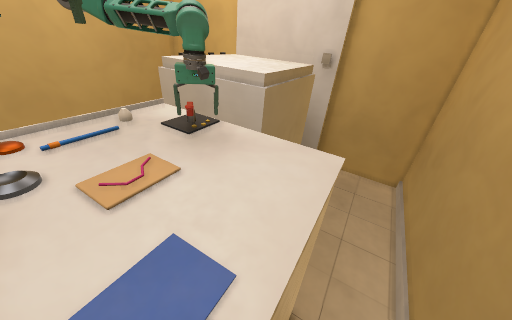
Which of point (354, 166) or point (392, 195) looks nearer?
point (392, 195)

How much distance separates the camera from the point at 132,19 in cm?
58.2

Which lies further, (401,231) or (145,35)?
(145,35)

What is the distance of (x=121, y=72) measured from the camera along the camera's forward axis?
2.284 meters

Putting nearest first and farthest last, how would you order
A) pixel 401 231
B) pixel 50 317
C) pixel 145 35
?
pixel 50 317
pixel 401 231
pixel 145 35

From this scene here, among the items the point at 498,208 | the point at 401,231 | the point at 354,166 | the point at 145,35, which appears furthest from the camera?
the point at 145,35

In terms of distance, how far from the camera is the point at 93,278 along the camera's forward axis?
0.844 ft

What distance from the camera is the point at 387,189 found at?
6.498 feet

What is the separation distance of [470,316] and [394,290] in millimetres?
602

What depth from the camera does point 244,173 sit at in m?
0.480

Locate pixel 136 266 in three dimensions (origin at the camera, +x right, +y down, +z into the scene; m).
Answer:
(-0.156, 0.139, 0.271)

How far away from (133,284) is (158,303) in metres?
0.042

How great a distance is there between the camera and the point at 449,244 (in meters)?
0.860

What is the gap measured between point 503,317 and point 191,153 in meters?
0.892

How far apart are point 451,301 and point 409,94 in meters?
1.497

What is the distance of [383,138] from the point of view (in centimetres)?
189.5

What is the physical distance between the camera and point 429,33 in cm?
147.6

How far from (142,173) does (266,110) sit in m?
0.721

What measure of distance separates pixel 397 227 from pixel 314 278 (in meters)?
0.808

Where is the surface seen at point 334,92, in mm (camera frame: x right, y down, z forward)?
(737, -634, 1951)

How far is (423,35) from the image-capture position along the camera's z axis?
4.908 feet

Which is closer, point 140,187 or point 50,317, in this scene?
point 50,317

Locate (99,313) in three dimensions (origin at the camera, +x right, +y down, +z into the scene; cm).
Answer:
(-16.9, 16.6, 22.4)
